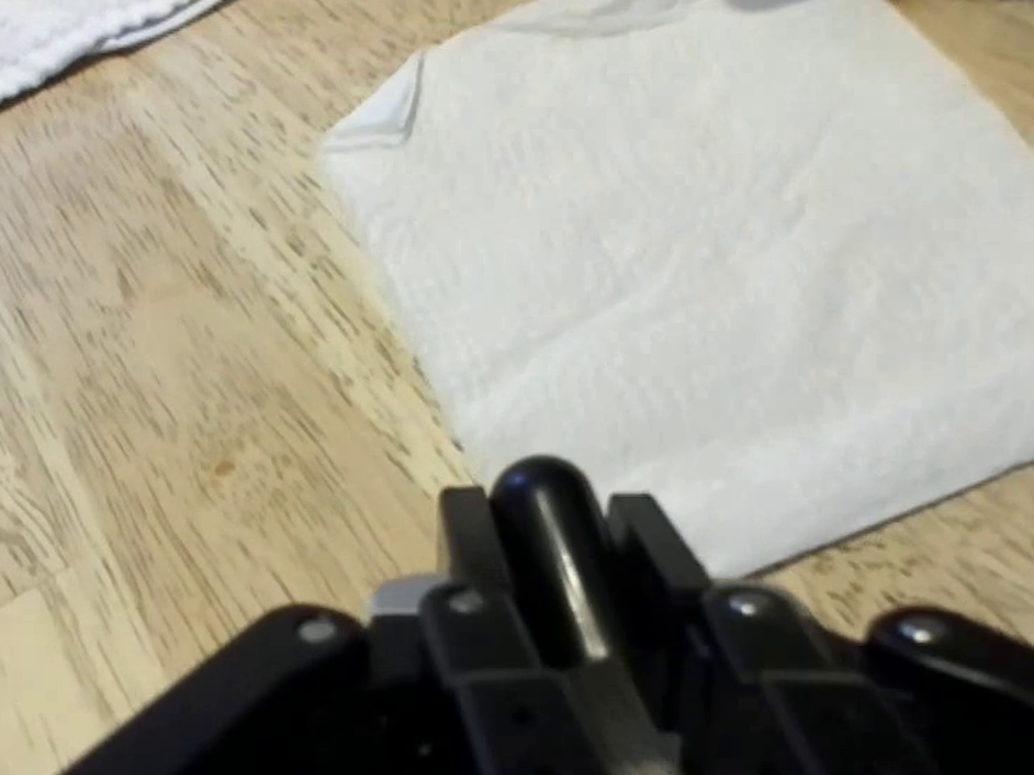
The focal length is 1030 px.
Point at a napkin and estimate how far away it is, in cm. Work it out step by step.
Position in the image: (762, 294)
Opposite edges: (434, 389), (1014, 130)
Size in pixels = sqrt((1014 - 434)^2 + (389 - 130)^2) = 635 px
Actual size: about 13.8 cm
Depth = focal length * actual size / size in pixels = 1030 * 13.8 / 635 = 22.4 cm
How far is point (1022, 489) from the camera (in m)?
0.18
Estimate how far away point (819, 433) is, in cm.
18.9
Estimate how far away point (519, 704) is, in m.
0.10
